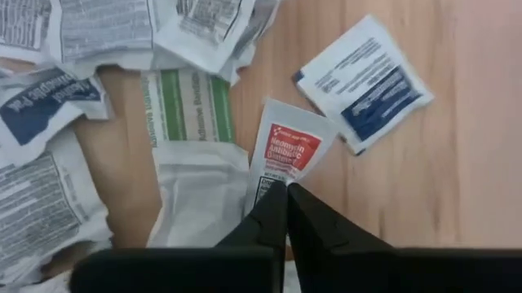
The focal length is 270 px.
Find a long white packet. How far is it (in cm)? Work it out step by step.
Position in the image: (201, 167)
Opposite edges: (161, 193), (244, 197)
Apparent span = √((244 - 161)² + (197 - 193)²) = 83 px
Actual span ≈ 3.1 cm
Depth = focal length × actual span / apparent span = 270 × 3.1 / 83 = 10.1 cm
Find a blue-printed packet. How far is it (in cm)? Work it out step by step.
Position in the image: (360, 81)
Opposite edges: (331, 45), (395, 125)
Apparent span = √((395 - 331)² + (125 - 45)²) = 102 px
Actual span ≈ 4.6 cm
Depth = focal length × actual span / apparent span = 270 × 4.6 / 102 = 12.2 cm
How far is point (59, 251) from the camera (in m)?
0.095
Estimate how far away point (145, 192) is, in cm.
10.4
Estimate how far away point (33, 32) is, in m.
0.099
